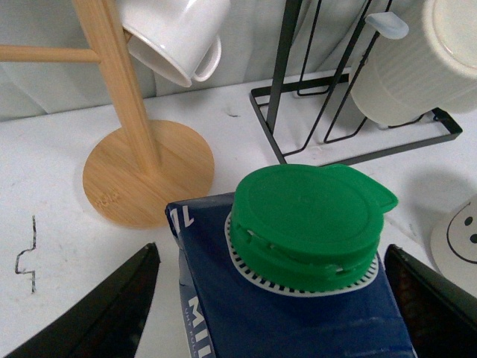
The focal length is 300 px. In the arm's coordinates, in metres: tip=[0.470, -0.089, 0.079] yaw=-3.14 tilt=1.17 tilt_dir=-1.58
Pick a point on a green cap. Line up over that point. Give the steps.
Green cap: pixel (309, 224)
Where the gripper would land: (264, 246)
Error right in the image ≈ 0.003 m
Error up in the image ≈ -0.014 m (as if seen from straight overhead; perspective puts the point's pixel above the landing spot)
Image right, in the arm's axes = (cos(yaw), sin(yaw)) = (cos(-3.14), sin(-3.14)) = (-1.000, -0.002)
Image up, in the arm's axes = (-sin(yaw), cos(yaw)) = (0.002, -1.000)
Move = error right · image right + error up · image up = 0.003 · (-1.000, -0.002) + (-0.014) · (0.002, -1.000) = (-0.003, 0.014) m
Target = tip + move = (0.470, -0.089) + (-0.003, 0.014) = (0.467, -0.075) m
Length of the move = √((-0.003)² + 0.014²) = 0.014 m
Already lined up (within 0.02 m)? 0.014 < 0.02, so yes
